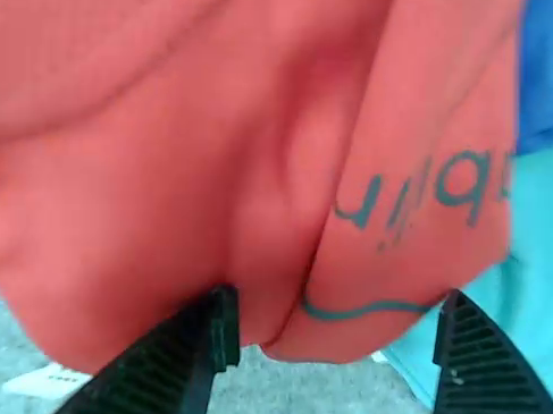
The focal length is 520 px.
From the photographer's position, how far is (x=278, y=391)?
0.178 metres

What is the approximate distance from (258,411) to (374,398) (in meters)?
0.040

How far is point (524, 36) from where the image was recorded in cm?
11.0

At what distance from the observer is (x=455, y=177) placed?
110 millimetres

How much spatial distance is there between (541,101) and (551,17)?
17 millimetres

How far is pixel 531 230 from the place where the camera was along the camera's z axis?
0.136 meters

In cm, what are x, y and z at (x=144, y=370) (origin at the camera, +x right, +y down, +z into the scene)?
(-2.4, 3.0, 9.5)

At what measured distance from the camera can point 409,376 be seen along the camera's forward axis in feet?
0.523

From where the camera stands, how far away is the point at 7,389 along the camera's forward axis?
17.5 centimetres

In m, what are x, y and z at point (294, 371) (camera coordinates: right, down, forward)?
(0.006, 0.055, 0.174)

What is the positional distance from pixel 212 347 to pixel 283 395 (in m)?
0.076

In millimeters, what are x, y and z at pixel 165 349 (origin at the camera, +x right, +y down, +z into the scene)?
(-22, 28, 101)

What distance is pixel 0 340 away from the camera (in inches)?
6.55

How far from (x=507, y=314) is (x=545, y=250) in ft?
0.068

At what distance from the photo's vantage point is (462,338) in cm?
10.4

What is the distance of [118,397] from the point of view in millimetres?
88

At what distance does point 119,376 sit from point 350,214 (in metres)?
0.054
